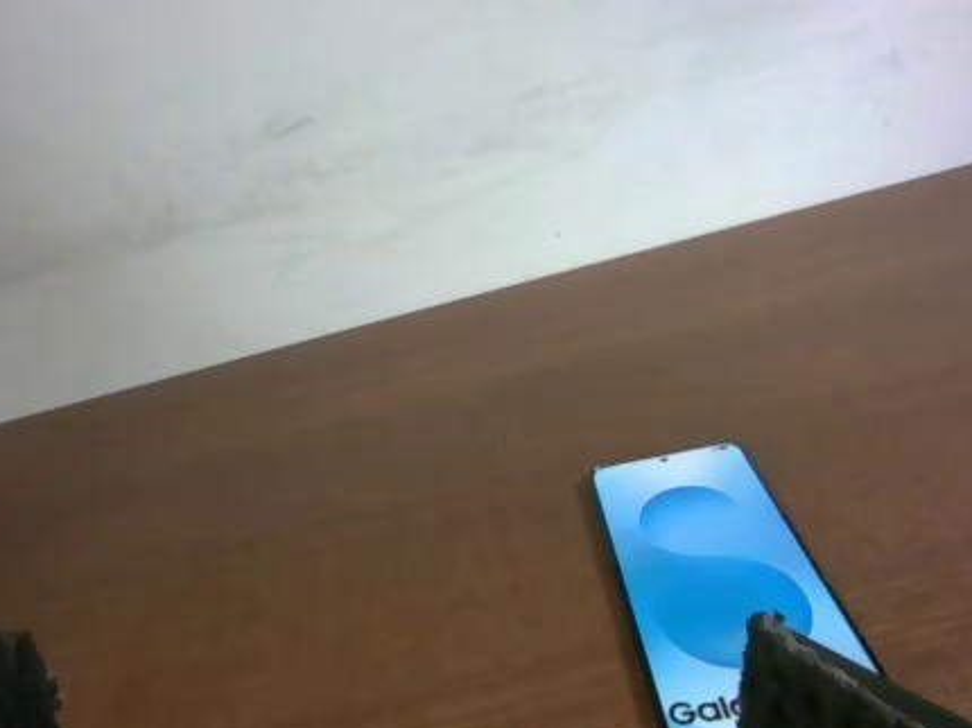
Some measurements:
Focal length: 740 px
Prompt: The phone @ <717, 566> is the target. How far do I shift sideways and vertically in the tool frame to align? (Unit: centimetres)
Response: right 13.3, down 12.1

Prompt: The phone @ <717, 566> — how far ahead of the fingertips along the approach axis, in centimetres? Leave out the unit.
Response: 17.5

